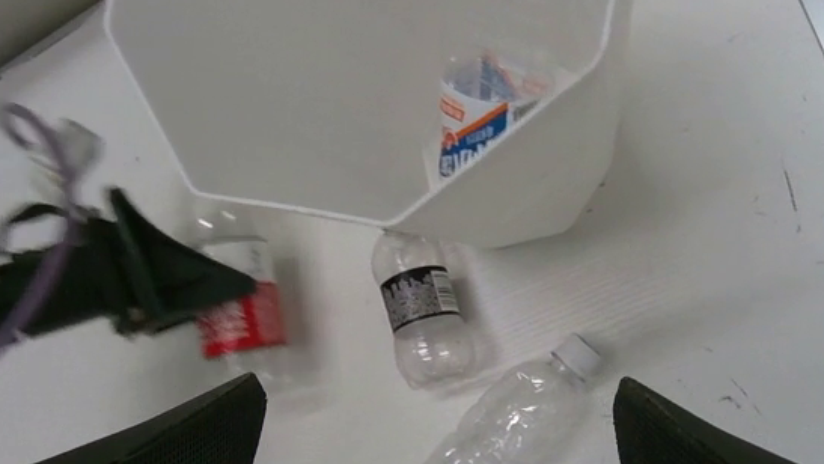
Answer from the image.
### Which direction, left or right, aligns the end effector with the white bin at [288, 68]?
left

### Which direction, left or right, aligns the end effector with the red-white label at [244, 324]?
left

### What depth does the camera see the white bin at [288, 68] at in centimetres? Number only.
32.0

